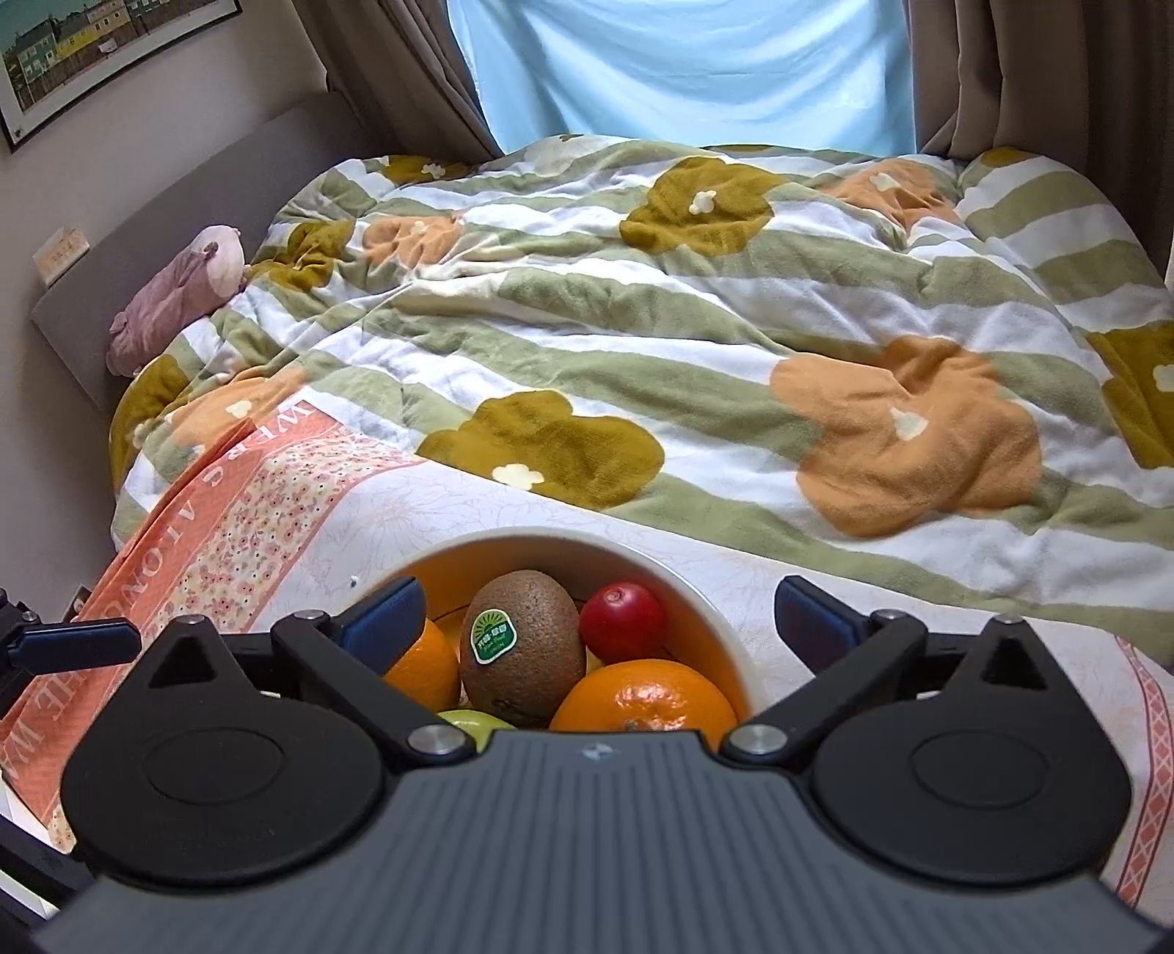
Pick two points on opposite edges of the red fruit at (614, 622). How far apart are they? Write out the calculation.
Real size: about 3.1 cm
Endpoints: (578, 629), (664, 614)
Size in the image = sqrt((664 - 578)^2 + (629 - 614)^2) = 87 px
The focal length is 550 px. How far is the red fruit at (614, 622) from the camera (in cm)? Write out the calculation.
Depth = focal length * real size / size in the image = 550 * 3.1 / 87 = 19.6 cm
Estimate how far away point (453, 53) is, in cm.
115.6
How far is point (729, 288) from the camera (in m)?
0.640
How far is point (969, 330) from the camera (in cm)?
48.7
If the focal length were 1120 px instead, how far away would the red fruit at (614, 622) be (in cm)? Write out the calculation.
Depth = focal length * real size / size in the image = 1120 * 3.1 / 87 = 39.9 cm
